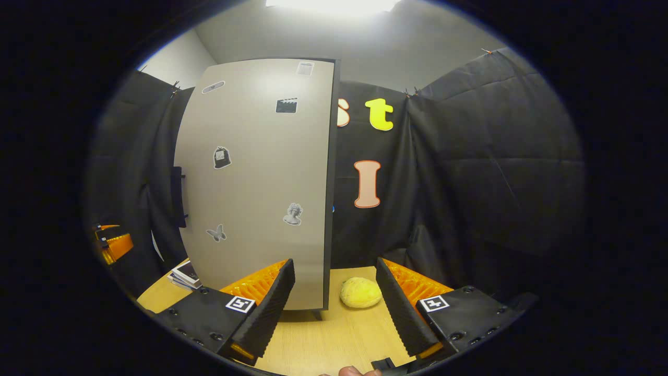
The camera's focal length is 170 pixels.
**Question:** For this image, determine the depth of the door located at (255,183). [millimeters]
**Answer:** Its depth is about 308 millimeters.

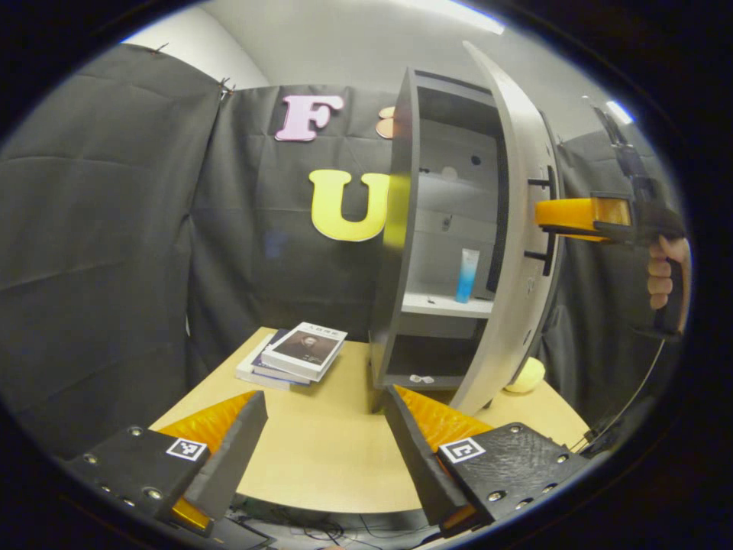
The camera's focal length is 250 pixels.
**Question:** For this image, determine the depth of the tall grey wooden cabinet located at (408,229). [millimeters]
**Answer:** Its depth is about 475 millimeters.

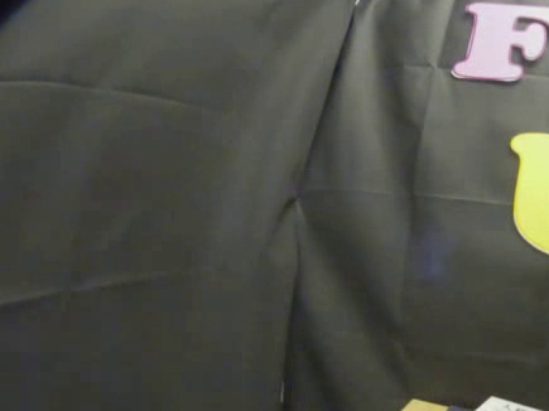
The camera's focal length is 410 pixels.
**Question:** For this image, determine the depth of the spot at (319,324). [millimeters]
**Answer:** Its depth is about 1034 millimeters.

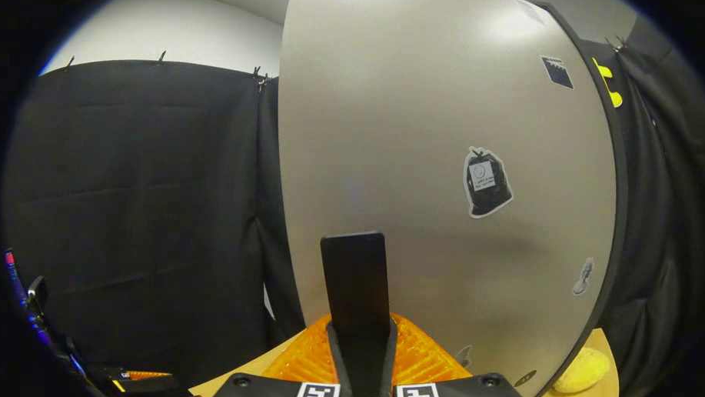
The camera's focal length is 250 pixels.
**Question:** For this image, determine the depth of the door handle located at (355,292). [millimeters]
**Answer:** Its depth is about 105 millimeters.

